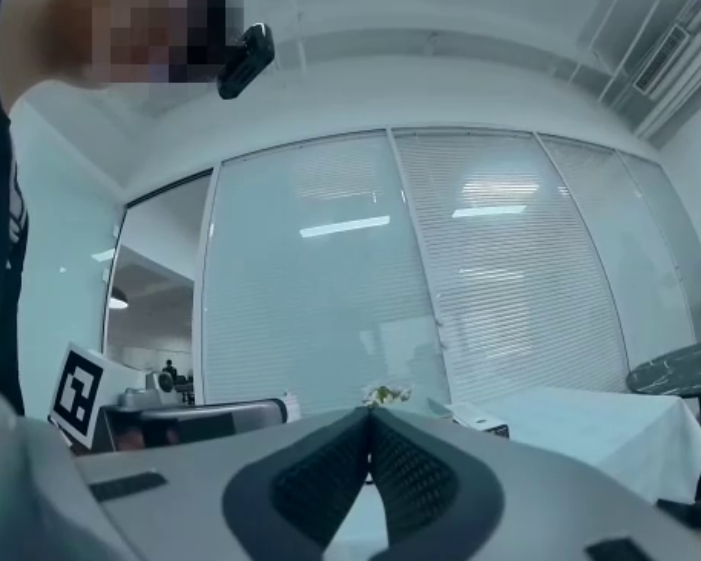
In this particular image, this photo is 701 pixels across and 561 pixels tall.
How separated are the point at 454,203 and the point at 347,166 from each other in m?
0.621

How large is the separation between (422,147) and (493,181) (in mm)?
464

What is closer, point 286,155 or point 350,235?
point 350,235

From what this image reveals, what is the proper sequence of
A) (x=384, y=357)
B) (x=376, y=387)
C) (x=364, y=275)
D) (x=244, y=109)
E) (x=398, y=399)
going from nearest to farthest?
(x=398, y=399)
(x=376, y=387)
(x=384, y=357)
(x=364, y=275)
(x=244, y=109)

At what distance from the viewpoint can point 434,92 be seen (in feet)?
4.654

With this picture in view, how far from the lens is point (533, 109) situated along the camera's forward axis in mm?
1328

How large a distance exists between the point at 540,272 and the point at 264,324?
1.347 meters

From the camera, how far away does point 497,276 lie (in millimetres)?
960

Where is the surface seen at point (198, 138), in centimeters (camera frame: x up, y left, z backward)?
(107.5, 115.7, -146.6)

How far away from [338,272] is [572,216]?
1.426m

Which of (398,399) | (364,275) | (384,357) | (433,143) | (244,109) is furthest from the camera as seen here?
(244,109)

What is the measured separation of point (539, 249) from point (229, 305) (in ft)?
5.157

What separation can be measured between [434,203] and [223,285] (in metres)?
1.136

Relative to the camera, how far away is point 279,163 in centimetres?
130.0

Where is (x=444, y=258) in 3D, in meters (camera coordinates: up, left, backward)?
(0.106, -0.430, -1.016)

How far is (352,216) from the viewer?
1127mm

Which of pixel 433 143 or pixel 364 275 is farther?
pixel 433 143

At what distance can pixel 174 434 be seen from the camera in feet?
0.351

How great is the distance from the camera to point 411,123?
1.301 meters

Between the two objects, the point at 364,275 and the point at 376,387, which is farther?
the point at 364,275

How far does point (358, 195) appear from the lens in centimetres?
116.7

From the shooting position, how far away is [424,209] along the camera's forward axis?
1115 mm

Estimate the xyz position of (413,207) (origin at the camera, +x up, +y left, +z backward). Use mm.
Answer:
(369, -311, -1113)
